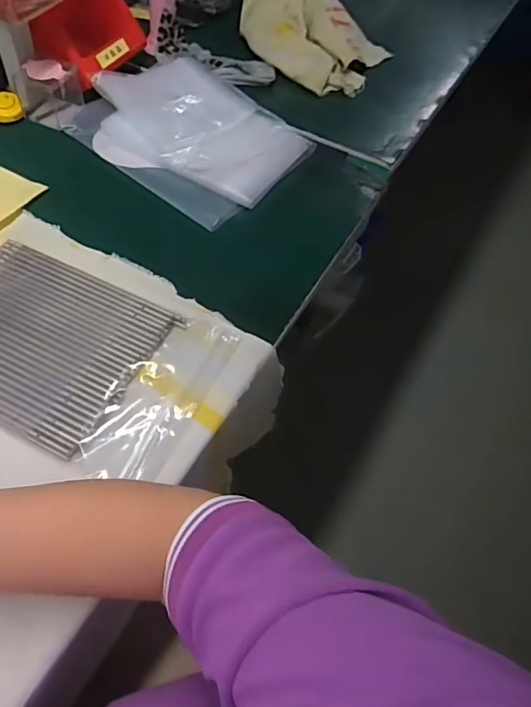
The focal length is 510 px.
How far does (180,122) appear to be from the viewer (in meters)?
0.599

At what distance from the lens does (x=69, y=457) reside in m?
0.389

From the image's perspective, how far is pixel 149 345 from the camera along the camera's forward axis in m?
0.452

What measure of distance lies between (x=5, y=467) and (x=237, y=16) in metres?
0.739

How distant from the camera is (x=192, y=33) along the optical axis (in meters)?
0.763

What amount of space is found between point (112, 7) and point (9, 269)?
1.380 ft

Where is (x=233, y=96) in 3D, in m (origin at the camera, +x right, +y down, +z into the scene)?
(-0.044, -0.315, 0.634)

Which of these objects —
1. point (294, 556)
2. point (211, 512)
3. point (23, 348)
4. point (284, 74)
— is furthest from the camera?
point (284, 74)

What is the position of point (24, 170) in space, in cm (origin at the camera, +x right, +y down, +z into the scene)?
(-28.0, -21.0, 56.8)

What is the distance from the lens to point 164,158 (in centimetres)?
58.1

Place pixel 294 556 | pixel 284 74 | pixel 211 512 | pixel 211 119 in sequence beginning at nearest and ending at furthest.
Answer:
pixel 294 556
pixel 211 512
pixel 211 119
pixel 284 74

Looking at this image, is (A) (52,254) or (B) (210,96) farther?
(B) (210,96)

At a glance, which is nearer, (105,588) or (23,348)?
(105,588)

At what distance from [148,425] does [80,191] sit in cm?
30.6

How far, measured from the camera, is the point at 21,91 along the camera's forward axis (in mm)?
605

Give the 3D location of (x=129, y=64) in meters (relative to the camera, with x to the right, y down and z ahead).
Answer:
(-0.187, -0.390, 0.683)

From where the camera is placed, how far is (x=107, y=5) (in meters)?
0.663

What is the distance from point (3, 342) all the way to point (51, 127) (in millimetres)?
329

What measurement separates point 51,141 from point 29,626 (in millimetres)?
527

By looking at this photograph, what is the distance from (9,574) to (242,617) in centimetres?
14.4

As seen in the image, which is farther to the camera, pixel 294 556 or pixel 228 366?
pixel 228 366

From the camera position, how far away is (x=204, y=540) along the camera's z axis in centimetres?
28.4

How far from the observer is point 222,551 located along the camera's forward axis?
0.275 m
